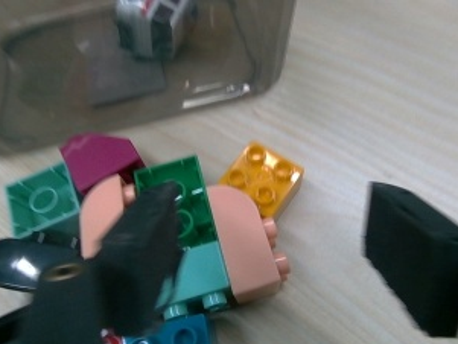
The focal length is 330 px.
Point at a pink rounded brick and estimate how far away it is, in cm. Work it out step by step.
Pixel: (245, 242)
Opposite edges: (237, 190), (264, 296)
Span in pixels = sqrt((264 - 237)**2 + (296 - 190)**2) = 109 px
Physical span ~ 4.5 cm
Depth = focal length * physical span / span in pixels = 330 * 4.5 / 109 = 13.6 cm
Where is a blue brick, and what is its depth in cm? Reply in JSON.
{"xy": [171, 343], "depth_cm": 12.0}
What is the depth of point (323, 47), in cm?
22.6
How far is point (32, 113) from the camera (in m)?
0.18
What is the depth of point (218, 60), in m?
0.19
